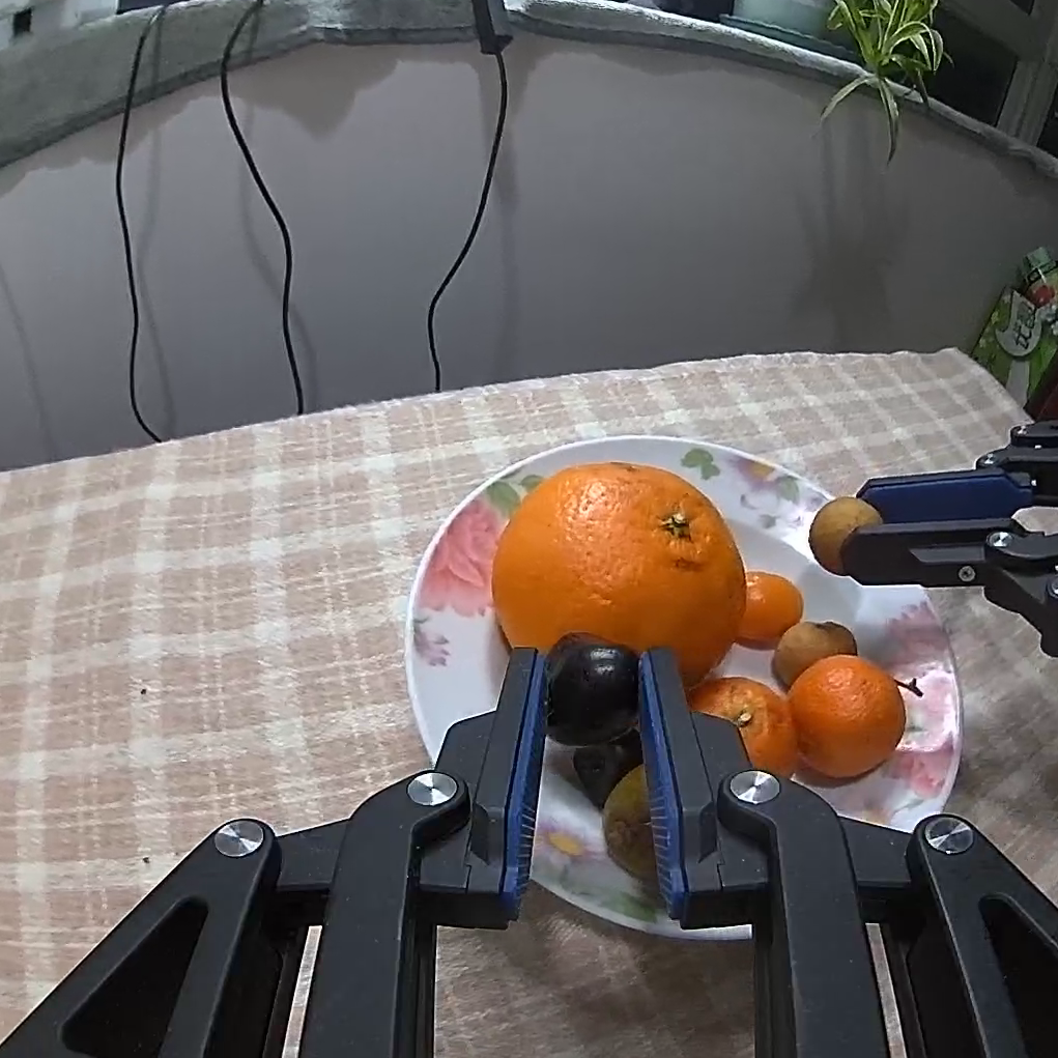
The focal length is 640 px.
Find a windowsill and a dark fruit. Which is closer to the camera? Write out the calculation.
Windowsill: at (366, 12), depth ≈ 27.5 cm
Dark fruit: at (591, 673), depth ≈ 12.2 cm
Comparison: 12.2 < 27.5
Closer: dark fruit
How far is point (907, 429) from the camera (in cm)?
35.2
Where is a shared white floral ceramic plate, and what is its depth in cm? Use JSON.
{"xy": [458, 654], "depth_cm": 17.2}
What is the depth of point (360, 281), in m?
0.415
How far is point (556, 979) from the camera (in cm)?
13.1
